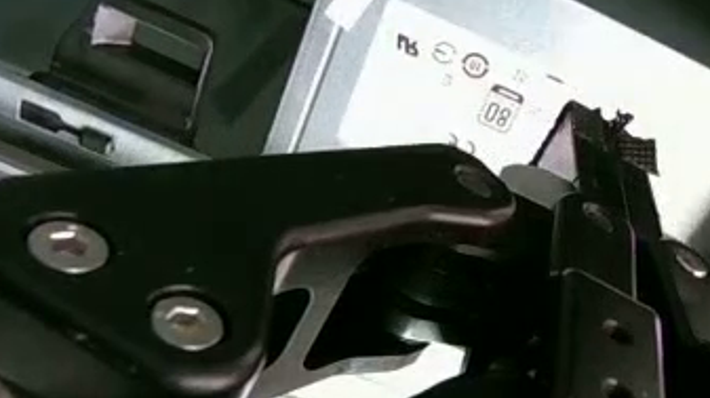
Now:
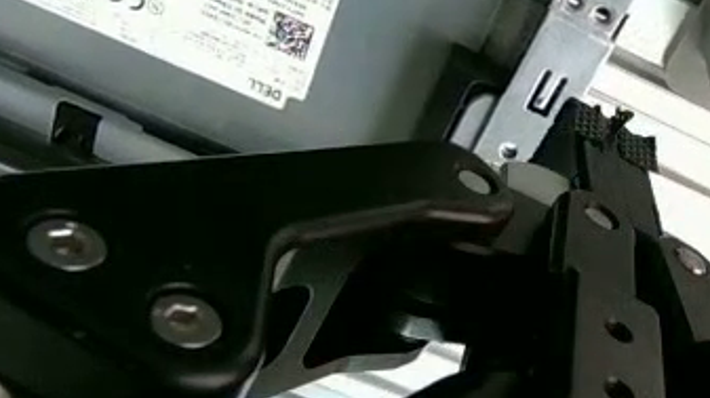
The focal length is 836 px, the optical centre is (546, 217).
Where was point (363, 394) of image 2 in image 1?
out of view
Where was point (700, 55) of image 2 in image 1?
out of view
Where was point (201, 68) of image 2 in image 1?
hidden
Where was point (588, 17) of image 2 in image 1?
out of view
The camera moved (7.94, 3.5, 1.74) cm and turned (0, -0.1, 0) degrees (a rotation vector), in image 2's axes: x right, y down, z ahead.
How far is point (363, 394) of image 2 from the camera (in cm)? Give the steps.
Same point in image 1: out of view, so can't triangulate
Depth ~ 48.1 cm
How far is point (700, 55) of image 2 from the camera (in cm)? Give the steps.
Same point in image 1: out of view, so can't triangulate
Depth ~ 36.3 cm
